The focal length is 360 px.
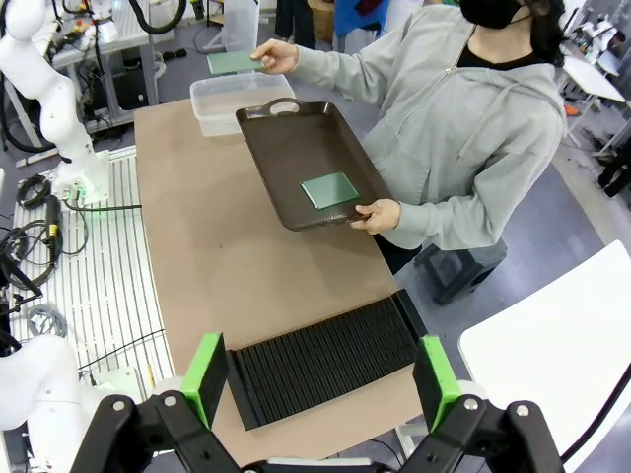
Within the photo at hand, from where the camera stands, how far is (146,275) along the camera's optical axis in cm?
94.7

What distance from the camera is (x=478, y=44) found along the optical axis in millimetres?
593

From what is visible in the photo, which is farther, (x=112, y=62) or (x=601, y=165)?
(x=601, y=165)

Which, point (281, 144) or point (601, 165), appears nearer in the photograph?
point (281, 144)

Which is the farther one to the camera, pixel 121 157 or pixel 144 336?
pixel 121 157

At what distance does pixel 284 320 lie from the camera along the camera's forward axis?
822mm

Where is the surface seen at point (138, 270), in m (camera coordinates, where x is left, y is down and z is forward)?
(0.524, 0.075, 0.954)

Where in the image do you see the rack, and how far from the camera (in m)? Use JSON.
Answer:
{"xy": [325, 359], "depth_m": 0.772}

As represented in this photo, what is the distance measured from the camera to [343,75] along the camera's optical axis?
866 millimetres

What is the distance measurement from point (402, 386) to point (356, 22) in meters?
2.262

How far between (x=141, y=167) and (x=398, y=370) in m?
0.920

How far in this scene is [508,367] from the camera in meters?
0.838

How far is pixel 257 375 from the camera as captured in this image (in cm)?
72.7

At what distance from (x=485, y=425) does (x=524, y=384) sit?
962 mm

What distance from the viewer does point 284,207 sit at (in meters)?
0.739

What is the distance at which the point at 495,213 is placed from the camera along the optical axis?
71.0cm

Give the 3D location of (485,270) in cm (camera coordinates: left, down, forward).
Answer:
(-85.9, 12.9, 164.3)

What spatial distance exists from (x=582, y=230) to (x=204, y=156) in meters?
3.082
